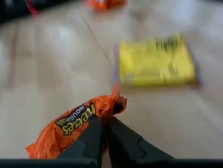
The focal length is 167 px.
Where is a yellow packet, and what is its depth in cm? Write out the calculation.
Location: (155, 60)
Opposite edges: (116, 67), (192, 57)
Span in the image = √((192 - 116)² + (67 - 57)²) = 77 px
True span ≈ 7.6 cm
Depth = focal length · true span / span in the image = 167 · 7.6 / 77 = 16.5 cm
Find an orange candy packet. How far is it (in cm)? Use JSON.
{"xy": [73, 127], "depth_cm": 10.8}
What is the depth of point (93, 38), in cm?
24.8
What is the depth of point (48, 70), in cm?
21.1
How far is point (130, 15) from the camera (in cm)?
28.1
